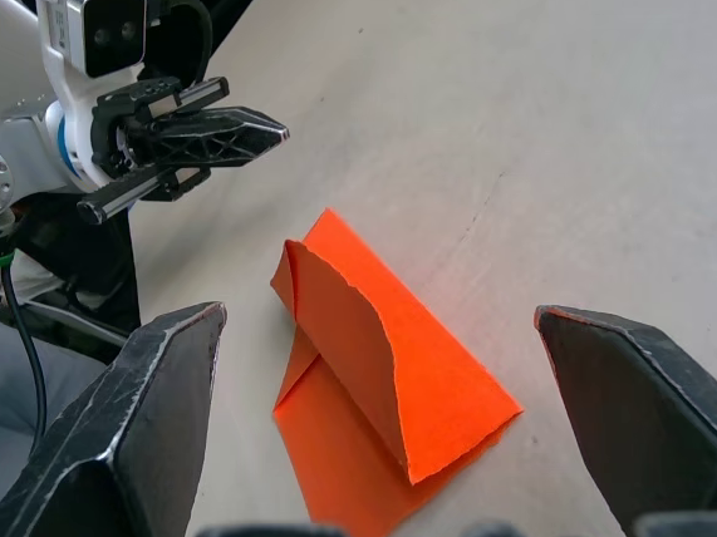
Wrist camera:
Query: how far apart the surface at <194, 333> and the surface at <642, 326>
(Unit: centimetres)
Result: That's roughly 7.4 centimetres.
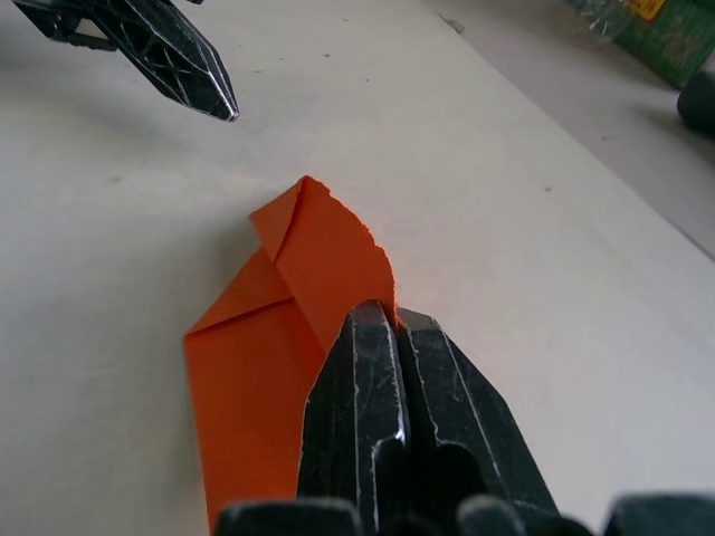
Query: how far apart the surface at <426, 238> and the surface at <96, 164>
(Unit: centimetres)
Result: That's roughly 15.6 centimetres.
